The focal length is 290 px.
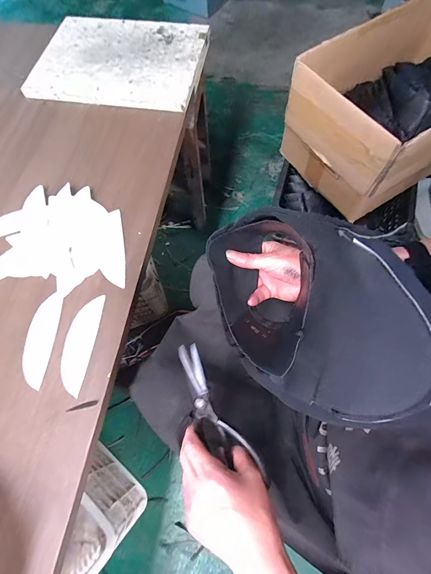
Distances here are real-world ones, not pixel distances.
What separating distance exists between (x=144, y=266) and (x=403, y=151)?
0.52 meters

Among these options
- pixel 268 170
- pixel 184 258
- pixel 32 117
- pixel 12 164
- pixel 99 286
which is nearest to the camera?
pixel 99 286

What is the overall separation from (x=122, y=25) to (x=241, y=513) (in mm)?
1052

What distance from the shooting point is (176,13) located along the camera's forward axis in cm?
179.8

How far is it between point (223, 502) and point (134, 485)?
642mm

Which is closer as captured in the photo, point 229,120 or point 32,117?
point 32,117

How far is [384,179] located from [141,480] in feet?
3.12

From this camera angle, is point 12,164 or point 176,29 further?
point 176,29

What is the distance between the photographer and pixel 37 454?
16.27 inches

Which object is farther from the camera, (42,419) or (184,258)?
(184,258)

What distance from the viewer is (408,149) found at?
533 mm

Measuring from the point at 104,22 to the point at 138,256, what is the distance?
27.63 inches

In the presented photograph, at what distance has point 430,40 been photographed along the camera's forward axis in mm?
763

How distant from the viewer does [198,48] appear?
719mm

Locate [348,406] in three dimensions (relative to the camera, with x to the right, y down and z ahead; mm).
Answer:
(101, 90, 223)

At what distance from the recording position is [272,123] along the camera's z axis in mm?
1322

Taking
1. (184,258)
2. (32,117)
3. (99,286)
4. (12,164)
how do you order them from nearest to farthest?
(99,286) → (12,164) → (32,117) → (184,258)

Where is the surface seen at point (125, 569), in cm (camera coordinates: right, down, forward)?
(-21.6, 68.3, 71.1)

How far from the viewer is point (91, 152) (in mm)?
608

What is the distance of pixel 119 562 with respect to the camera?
716mm

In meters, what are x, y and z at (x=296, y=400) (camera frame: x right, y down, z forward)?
(0.075, 0.104, 0.272)

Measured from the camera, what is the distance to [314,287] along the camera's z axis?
0.912ft

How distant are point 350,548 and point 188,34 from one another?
100.3 cm
